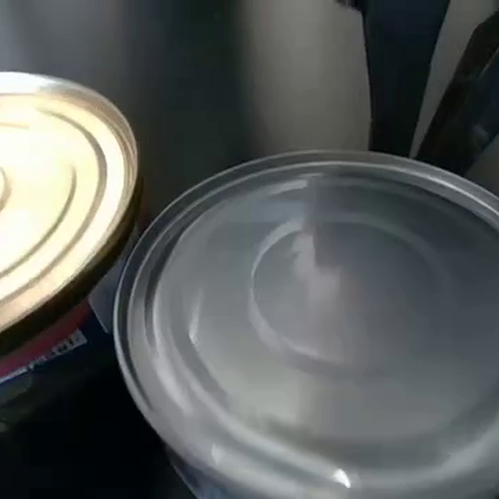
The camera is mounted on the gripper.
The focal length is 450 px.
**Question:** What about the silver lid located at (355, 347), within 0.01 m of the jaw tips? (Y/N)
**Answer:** N

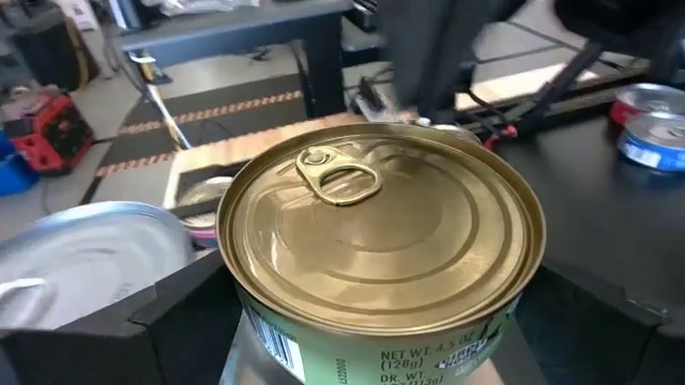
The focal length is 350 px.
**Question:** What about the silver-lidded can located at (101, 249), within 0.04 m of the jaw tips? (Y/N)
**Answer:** N

